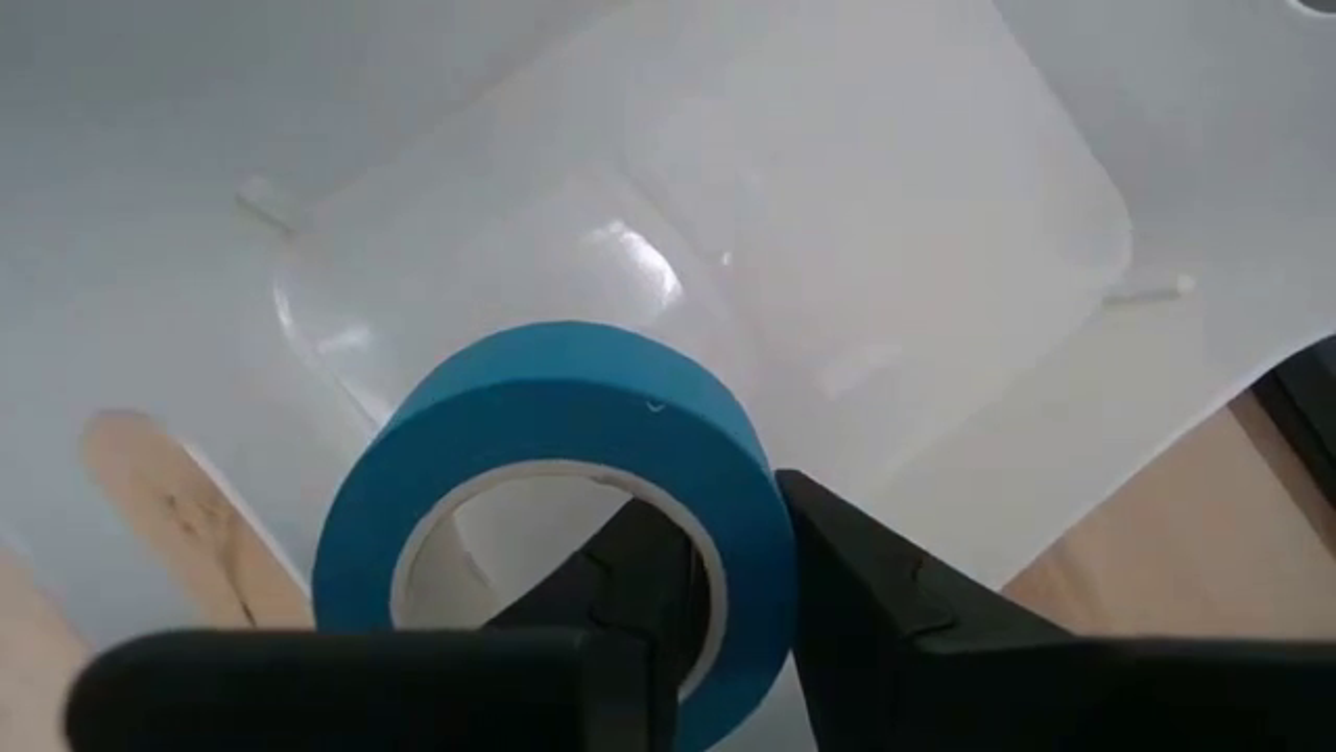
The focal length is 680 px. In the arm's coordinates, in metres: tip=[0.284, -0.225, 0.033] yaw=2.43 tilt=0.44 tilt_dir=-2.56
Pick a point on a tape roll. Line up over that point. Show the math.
Tape roll: at (556, 491)
Going straight down, the gripper lands at: (734, 493)
Error right in the image ≈ -0.029 m
Error up in the image ≈ -0.004 m
Image right, in the arm's axes = (cos(yaw), sin(yaw)) = (cos(2.43), sin(2.43)) = (-0.757, 0.653)
Image up, in the arm's axes = (-sin(yaw), cos(yaw)) = (-0.653, -0.757)
Move = error right × image right + error up × image up = -0.029 × (-0.757, 0.653) + (-0.004) × (-0.653, -0.757) = (0.025, -0.016) m
Target = tip + move = (0.284, -0.225) + (0.025, -0.016) = (0.309, -0.241) m
Length of the move = √(0.025² + (-0.016)²) = 0.030 m
Already lined up (within 0.02 m)? 0.030 ≥ 0.02, so no
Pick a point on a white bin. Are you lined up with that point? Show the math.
White bin: at (877, 230)
Going straight down, the gripper lands at: (734, 493)
Error right in the image ≈ 0.043 m
Error up in the image ≈ 0.056 m
Image right, in the arm's axes = (cos(yaw), sin(yaw)) = (cos(2.43), sin(2.43)) = (-0.757, 0.653)
Image up, in the arm's axes = (-sin(yaw), cos(yaw)) = (-0.653, -0.757)
Move = error right × image right + error up × image up = 0.043 × (-0.757, 0.653) + 0.056 × (-0.653, -0.757) = (-0.069, -0.014) m
Target = tip + move = (0.284, -0.225) + (-0.069, -0.014) = (0.215, -0.239) m
Length of the move = √((-0.069)² + (-0.014)²) = 0.070 m
Lined up (within 0.02 m)? 0.070 ≥ 0.02, so no
